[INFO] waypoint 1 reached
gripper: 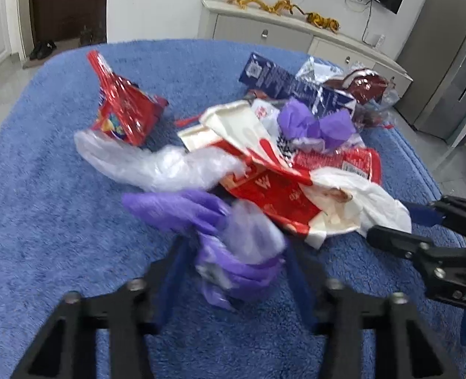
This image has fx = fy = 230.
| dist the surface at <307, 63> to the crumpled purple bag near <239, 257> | 300 millimeters |
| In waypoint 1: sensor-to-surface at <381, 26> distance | 1222 millimeters |
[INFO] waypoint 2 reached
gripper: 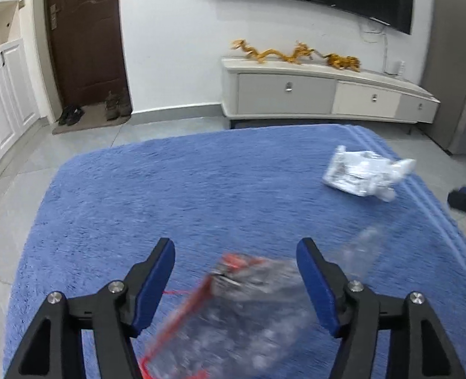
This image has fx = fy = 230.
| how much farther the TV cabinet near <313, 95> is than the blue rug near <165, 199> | 898 millimeters |
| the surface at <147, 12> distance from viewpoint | 941 millimeters |
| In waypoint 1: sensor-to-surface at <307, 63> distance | 285 millimeters |
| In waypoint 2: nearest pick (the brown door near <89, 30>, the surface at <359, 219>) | the surface at <359, 219> |
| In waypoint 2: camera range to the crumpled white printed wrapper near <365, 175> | 246 millimeters |
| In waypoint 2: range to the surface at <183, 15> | 996 millimeters |
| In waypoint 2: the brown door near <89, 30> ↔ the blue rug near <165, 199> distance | 2084 millimeters |
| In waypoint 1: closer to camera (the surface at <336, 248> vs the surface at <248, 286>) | the surface at <248, 286> |
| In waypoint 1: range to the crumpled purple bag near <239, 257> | 107 millimeters |
